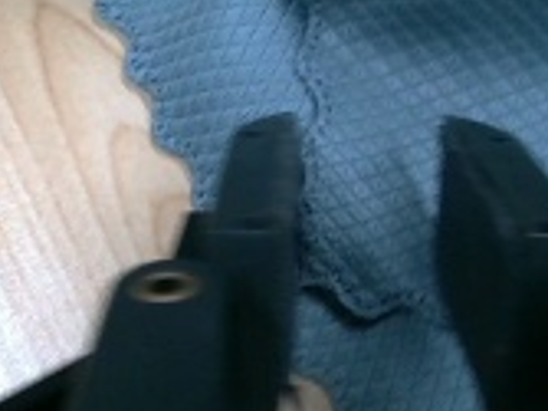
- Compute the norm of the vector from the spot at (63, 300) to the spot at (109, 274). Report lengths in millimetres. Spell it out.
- Eight millimetres
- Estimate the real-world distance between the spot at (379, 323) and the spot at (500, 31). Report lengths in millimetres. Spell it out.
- Forty-eight millimetres
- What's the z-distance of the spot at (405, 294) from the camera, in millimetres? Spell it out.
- Ninety-six millimetres
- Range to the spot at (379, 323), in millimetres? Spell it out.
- Ninety-five millimetres
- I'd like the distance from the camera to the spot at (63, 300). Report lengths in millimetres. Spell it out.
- One hundred eleven millimetres
